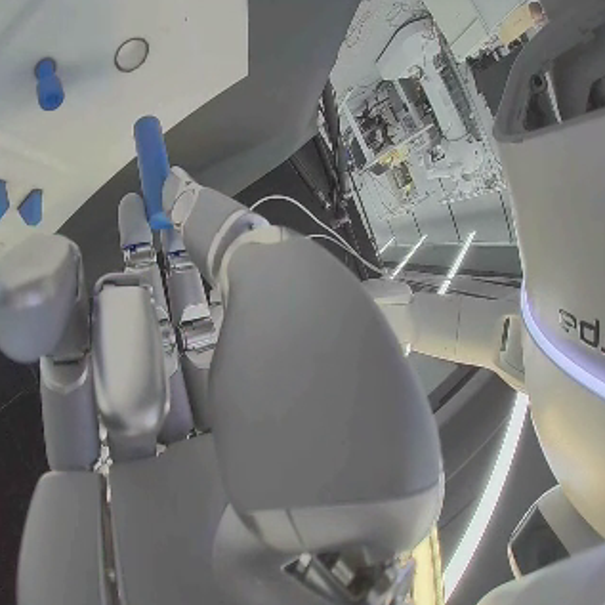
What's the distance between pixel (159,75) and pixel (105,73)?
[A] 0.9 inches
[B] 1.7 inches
B
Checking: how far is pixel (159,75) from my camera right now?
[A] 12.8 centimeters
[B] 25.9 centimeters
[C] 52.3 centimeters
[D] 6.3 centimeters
A
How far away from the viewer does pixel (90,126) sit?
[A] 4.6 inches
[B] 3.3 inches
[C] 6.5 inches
A
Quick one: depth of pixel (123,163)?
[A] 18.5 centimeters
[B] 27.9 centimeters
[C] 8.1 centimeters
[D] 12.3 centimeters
A
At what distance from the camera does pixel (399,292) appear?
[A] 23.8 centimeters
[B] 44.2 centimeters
B
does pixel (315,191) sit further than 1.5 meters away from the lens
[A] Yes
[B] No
B
